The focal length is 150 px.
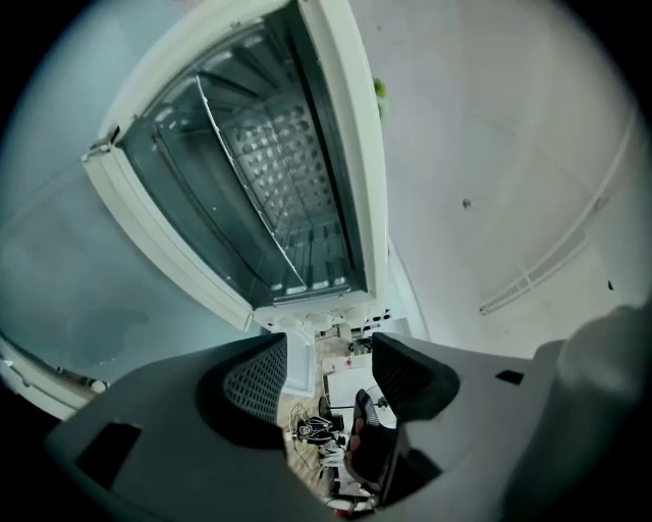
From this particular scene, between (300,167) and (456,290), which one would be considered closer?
(300,167)

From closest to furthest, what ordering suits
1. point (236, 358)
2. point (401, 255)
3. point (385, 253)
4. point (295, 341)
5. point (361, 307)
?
point (236, 358), point (385, 253), point (361, 307), point (295, 341), point (401, 255)

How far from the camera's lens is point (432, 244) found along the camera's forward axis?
127.61 inches

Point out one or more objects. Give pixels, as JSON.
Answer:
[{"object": "wire rack", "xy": [268, 168]}]

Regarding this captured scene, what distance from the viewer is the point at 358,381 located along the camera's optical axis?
239.6 cm

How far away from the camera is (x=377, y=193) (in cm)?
11.5

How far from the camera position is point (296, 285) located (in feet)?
0.917

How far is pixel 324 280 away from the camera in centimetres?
27.1

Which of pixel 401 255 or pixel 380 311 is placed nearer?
pixel 380 311

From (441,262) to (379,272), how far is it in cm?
370.9

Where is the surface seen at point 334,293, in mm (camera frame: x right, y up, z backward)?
(11, -56, -251)

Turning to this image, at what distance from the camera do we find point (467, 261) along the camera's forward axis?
9.208ft

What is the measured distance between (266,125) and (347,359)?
345.8cm

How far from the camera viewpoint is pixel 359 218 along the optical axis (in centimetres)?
13.7

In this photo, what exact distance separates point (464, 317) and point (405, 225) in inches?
99.25

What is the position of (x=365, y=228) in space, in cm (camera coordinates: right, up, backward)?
(3.6, 2.9, -14.3)

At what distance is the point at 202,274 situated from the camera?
17.8 centimetres

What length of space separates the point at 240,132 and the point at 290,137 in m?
0.109
